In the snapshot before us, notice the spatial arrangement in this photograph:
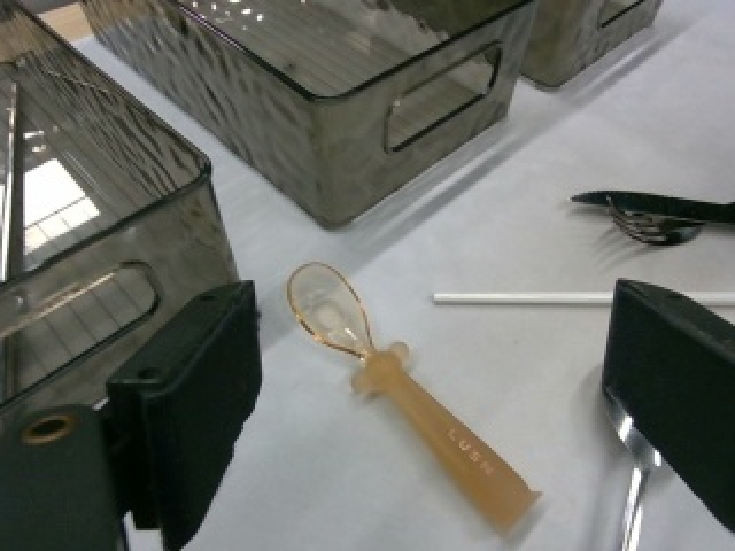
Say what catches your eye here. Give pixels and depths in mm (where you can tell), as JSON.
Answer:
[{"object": "translucent amber plastic spoon", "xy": [403, 389], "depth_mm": 192}, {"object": "smoky clear plastic bin", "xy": [173, 230]}, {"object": "metal spoon", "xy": [632, 458], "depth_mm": 184}]

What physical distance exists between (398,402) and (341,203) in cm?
9.9

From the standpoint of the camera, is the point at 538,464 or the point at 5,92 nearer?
the point at 538,464

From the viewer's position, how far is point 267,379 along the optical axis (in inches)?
8.05

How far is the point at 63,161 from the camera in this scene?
27.6cm

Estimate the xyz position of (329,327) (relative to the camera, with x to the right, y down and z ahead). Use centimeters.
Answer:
(-1.6, 2.3, 21.9)

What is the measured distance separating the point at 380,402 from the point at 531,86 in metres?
0.245

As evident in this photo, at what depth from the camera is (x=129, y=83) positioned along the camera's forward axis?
32.6 cm

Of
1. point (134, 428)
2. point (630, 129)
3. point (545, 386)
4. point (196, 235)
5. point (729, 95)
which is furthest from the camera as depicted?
point (729, 95)

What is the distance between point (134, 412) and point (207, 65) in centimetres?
21.9

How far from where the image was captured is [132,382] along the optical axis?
0.066 meters

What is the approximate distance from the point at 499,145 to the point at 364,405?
0.584 feet

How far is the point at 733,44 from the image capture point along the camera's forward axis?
36.6cm

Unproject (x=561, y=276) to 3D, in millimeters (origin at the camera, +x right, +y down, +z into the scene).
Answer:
(94, 1, 235)

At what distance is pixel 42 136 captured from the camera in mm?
288

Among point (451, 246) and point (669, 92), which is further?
point (669, 92)

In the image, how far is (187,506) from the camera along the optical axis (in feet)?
0.228

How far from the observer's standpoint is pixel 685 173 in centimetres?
28.0
